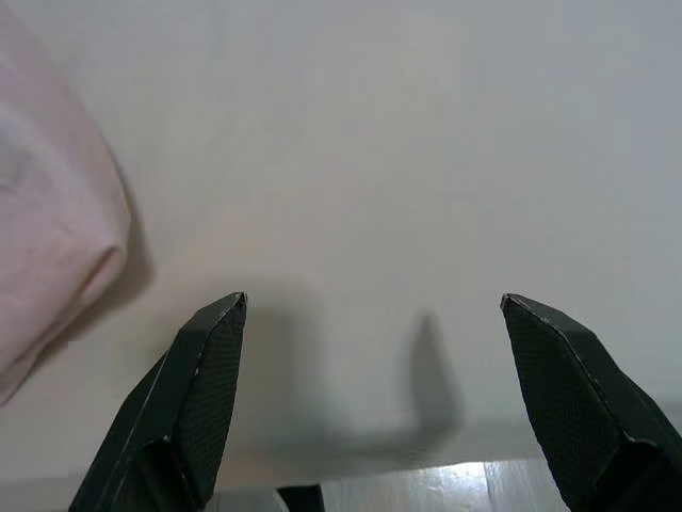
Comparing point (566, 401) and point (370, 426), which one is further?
point (370, 426)

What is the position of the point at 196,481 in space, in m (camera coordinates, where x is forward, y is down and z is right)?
(0.072, 0.038, -0.024)

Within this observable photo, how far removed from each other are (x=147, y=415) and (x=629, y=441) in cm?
7.3

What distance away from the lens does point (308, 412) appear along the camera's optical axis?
0.149 meters

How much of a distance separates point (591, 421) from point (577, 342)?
0.60 inches

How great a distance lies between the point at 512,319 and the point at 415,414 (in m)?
0.063

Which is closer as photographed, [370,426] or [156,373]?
[156,373]

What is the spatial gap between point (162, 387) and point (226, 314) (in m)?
0.025

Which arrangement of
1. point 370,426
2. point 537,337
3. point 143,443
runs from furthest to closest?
point 370,426 → point 537,337 → point 143,443

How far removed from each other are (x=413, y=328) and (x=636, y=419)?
9.6 centimetres

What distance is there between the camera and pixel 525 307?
98mm

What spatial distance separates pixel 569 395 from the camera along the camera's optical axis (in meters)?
0.077

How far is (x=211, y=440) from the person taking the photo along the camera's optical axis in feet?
0.259

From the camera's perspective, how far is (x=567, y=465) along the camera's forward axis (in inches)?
3.09

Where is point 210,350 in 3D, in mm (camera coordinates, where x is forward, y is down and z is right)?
(82, 19, -25)

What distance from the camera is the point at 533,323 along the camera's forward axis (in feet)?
0.306

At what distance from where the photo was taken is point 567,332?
0.273 feet

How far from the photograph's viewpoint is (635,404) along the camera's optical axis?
0.068 m

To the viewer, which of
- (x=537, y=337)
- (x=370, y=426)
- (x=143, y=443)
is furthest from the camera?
(x=370, y=426)

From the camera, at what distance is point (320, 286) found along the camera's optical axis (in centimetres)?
16.7

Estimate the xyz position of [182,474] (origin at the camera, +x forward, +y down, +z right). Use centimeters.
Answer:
(6.9, 3.6, -2.5)

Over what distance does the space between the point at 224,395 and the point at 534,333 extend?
0.066 m
